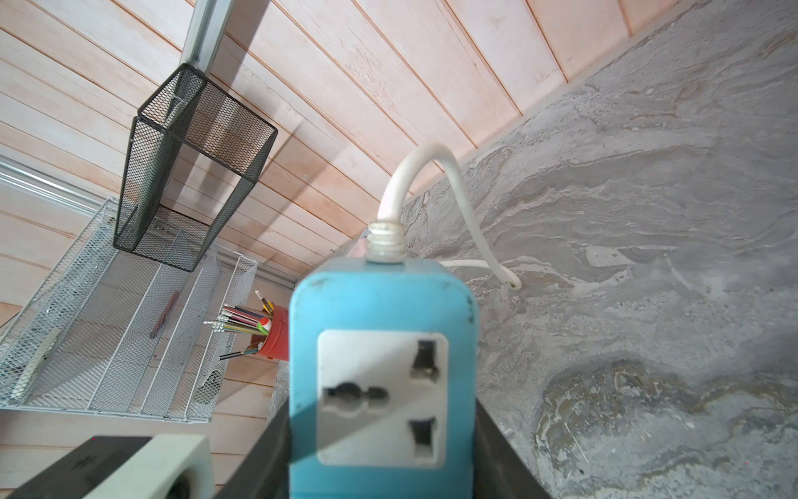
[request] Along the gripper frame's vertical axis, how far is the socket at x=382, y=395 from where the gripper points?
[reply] Up by 2.9 centimeters
